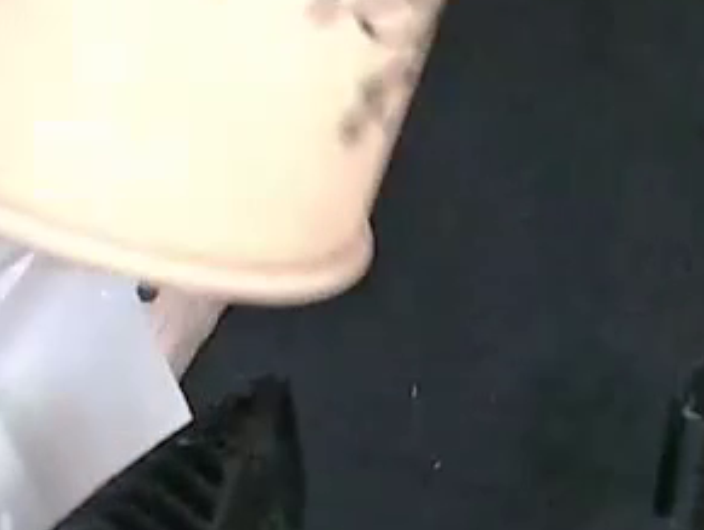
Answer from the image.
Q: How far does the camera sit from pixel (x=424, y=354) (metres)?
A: Approx. 0.186 metres.
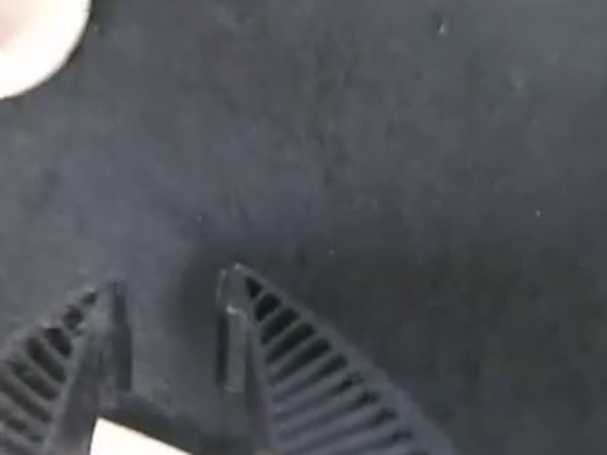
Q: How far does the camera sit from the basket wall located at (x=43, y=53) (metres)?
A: Approx. 0.136 metres.
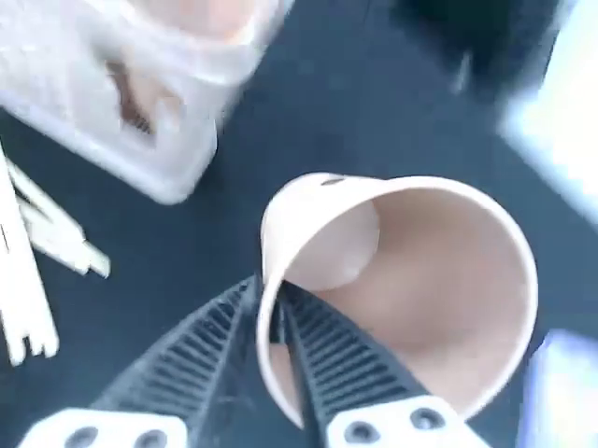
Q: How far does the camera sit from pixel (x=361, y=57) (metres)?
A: Approx. 0.395 metres.
